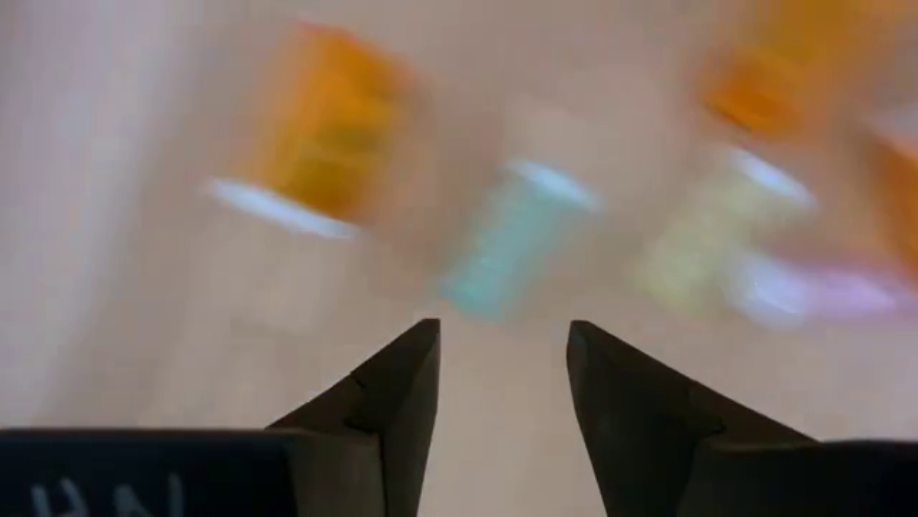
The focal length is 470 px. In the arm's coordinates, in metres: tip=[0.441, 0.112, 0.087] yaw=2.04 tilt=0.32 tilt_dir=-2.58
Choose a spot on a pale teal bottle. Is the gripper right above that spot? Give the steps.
Pale teal bottle: at (505, 240)
Going straight down, the gripper lands at: (494, 302)
Gap right in the picture: about 0.005 m
Gap up in the picture: about 0.025 m
Picture right, in the arm's axes = (cos(yaw), sin(yaw)) = (cos(2.04), sin(2.04)) = (-0.452, 0.892)
Picture up, in the arm's axes = (-sin(yaw), cos(yaw)) = (-0.892, -0.452)
Move = gap right * picture right + gap up * picture up = 0.005 * (-0.452, 0.892) + 0.025 * (-0.892, -0.452) = (-0.025, -0.007) m
New position = tip + move = (0.441, 0.112) + (-0.025, -0.007) = (0.416, 0.105) m
Length of the move = sqrt((-0.025)^2 + (-0.007)^2) = 0.026 m
Lined up (within 0.02 m)? 0.026 >= 0.02, so no
